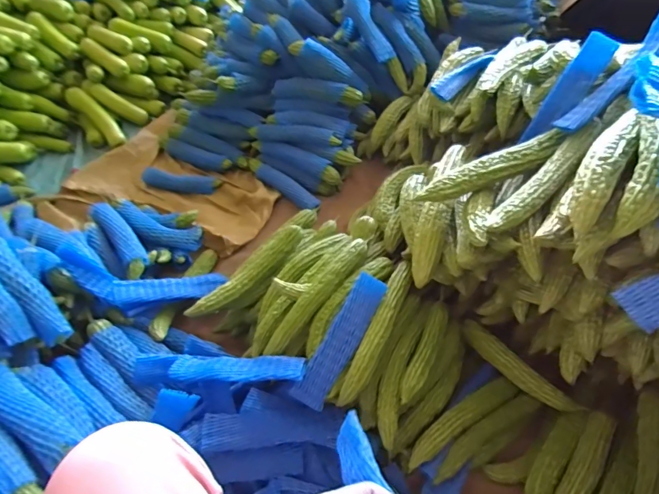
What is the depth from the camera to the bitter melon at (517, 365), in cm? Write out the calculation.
Opposite edges: (463, 324), (575, 411)
Real size across the line of sight ≈ 25.6 cm
Size in the image = √((575 − 463)² + (411 − 324)²) = 142 px
Focal length ≈ 400 px
Distance from the camera = focal length × real size / size in the image = 400 × 25.6 / 142 = 72.1 cm
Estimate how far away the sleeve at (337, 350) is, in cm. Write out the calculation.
Opposite edges: (376, 278), (303, 403)
Real size across the line of sight ≈ 24.7 cm
Size in the image = √((376 − 303)² + (403 − 278)²) = 145 px
Distance from the camera = focal length × real size / size in the image = 400 × 24.7 / 145 = 68.1 cm
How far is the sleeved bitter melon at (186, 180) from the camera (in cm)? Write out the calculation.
Opposite edges: (141, 175), (219, 186)
Real size across the line of sight ≈ 24.1 cm
Size in the image = √((219 − 141)² + (186 − 175)²) = 79 px
Distance from the camera = focal length × real size / size in the image = 400 × 24.1 / 79 = 122.0 cm
